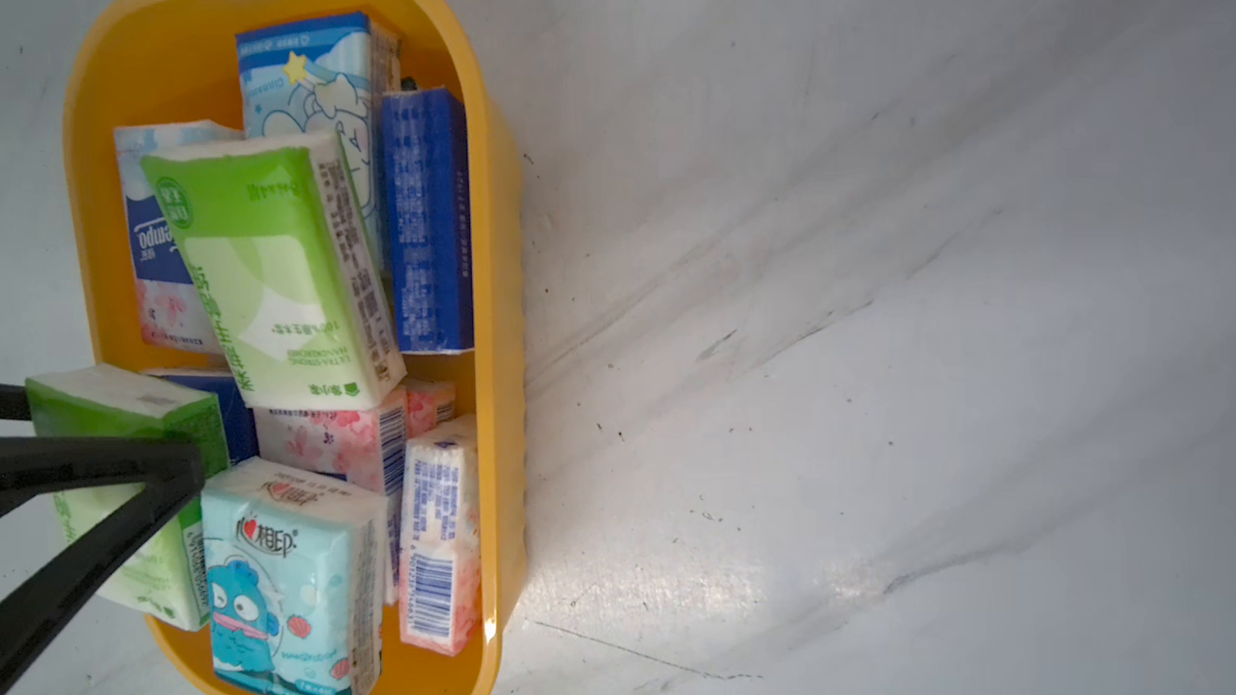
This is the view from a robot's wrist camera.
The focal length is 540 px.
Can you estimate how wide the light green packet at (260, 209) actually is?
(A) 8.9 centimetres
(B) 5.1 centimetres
B
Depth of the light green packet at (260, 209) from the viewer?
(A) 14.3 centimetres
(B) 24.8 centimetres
A
